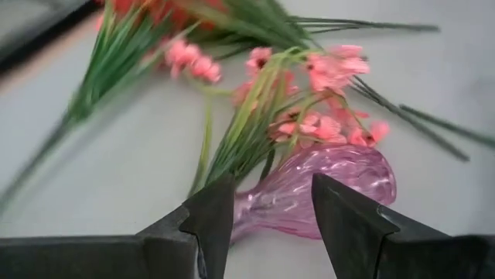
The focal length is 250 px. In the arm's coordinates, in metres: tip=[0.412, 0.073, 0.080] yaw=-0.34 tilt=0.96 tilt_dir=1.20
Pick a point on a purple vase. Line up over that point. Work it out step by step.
Purple vase: at (274, 206)
Going straight down, the gripper lands at: (265, 215)
Offset right in the image ≈ 0.005 m
Offset up in the image ≈ 0.004 m
Image right, in the arm's axes = (cos(yaw), sin(yaw)) = (cos(-0.34), sin(-0.34)) = (0.943, -0.333)
Image up, in the arm's axes = (-sin(yaw), cos(yaw)) = (0.333, 0.943)
Move = offset right × image right + offset up × image up = 0.005 × (0.943, -0.333) + 0.004 × (0.333, 0.943) = (0.006, 0.002) m
New position = tip + move = (0.412, 0.073) + (0.006, 0.002) = (0.418, 0.075) m
Length of the move = √(0.006² + 0.002²) = 0.006 m
Lined up to begin with (within 0.02 m)? 0.006 < 0.02, so yes
